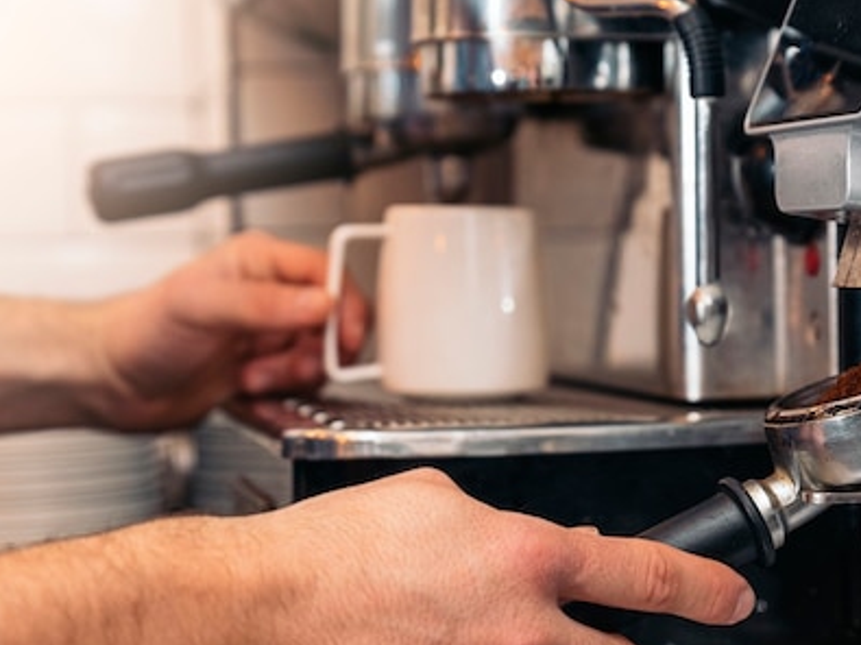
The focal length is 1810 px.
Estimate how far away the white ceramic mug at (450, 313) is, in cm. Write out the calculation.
Edges: (324, 334), (546, 334)
True span ≈ 9.0 cm
Span in the image = 546 - 324 = 222 px
Distance from the camera = focal length · true span / span in the image = 1810 · 9.0 / 222 = 73.4 cm
